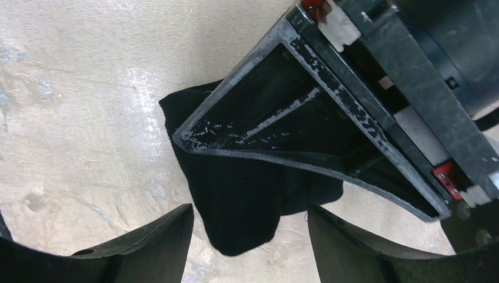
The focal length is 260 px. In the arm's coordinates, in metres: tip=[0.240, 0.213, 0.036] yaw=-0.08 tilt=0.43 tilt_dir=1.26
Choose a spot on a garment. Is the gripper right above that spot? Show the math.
Garment: at (246, 191)
Going straight down, the gripper lands at: (250, 207)
Gap right in the image ~ -0.002 m
Gap up in the image ~ 0.011 m
Image right, in the arm's axes = (cos(yaw), sin(yaw)) = (cos(-0.08), sin(-0.08)) = (0.997, -0.080)
Image up, in the arm's axes = (-sin(yaw), cos(yaw)) = (0.080, 0.997)
Move = gap right * image right + gap up * image up = -0.002 * (0.997, -0.080) + 0.011 * (0.080, 0.997) = (-0.001, 0.011) m
Target = tip + move = (0.240, 0.213) + (-0.001, 0.011) = (0.239, 0.224) m
Length of the move = sqrt((-0.001)**2 + 0.011**2) = 0.011 m
Lined up (within 0.02 m)? 0.011 < 0.02, so yes
